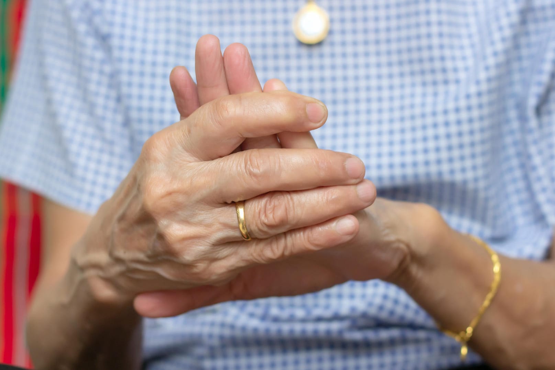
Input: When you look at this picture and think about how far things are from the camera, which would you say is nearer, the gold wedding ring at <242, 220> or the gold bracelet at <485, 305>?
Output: The gold wedding ring.
